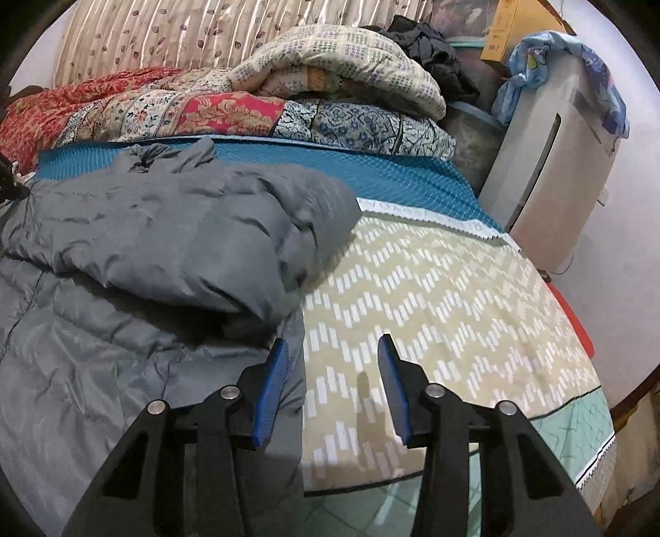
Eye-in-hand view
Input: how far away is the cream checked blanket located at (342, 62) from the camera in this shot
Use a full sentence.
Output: The distance from the camera to the cream checked blanket located at (342, 62) is 17.0 inches.
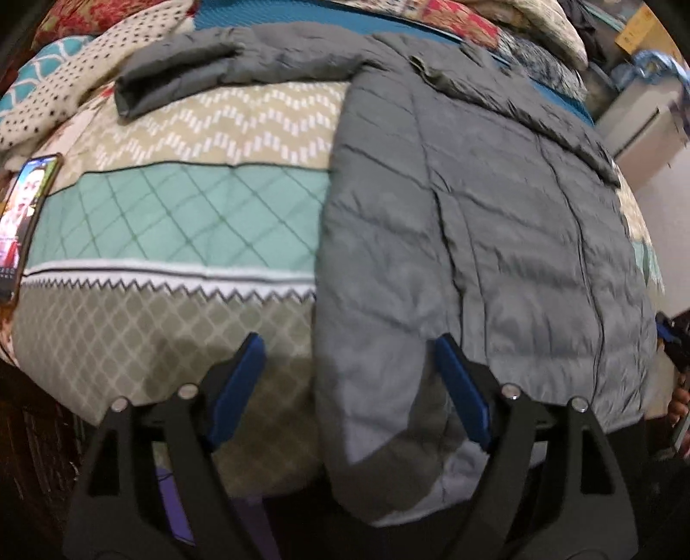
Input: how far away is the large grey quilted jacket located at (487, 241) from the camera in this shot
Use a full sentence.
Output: The distance from the camera to the large grey quilted jacket located at (487, 241) is 6.1 inches.
